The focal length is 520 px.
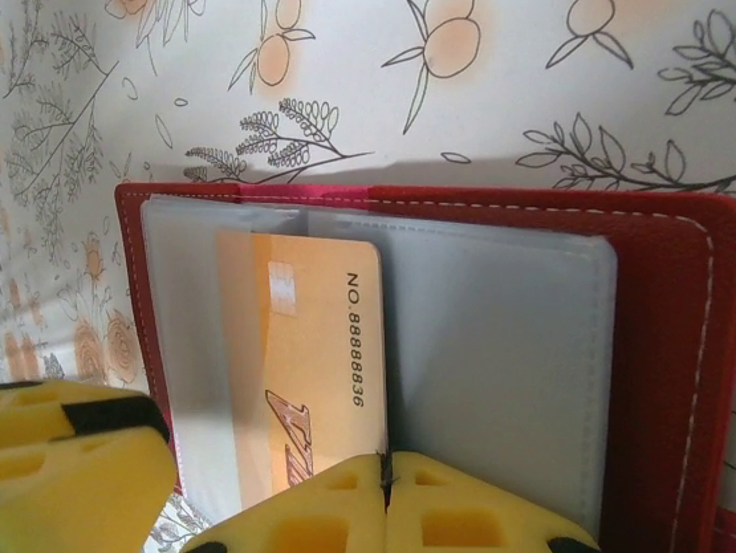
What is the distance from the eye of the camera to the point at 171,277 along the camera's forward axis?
0.140 meters

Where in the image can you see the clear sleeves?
[501,365]

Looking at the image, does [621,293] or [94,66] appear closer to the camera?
[621,293]

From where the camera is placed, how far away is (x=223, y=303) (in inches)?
4.77

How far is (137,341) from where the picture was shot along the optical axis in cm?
19.3

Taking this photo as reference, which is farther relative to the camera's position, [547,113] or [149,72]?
[149,72]

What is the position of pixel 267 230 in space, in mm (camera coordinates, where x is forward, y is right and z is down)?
(106, -20, -9)

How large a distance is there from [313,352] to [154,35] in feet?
0.362

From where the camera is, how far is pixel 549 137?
0.076m

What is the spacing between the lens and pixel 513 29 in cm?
7.7

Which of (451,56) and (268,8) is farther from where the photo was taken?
(268,8)

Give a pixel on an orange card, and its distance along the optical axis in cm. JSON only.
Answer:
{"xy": [303, 350], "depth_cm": 10.2}

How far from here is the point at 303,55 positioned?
4.30 inches

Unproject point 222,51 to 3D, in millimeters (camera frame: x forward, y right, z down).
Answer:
(129, -36, -56)

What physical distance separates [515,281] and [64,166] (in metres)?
0.212

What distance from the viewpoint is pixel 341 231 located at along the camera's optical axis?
95mm

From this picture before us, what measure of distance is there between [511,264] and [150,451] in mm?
91

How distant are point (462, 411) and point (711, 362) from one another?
0.035m

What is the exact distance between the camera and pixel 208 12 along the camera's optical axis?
0.427ft
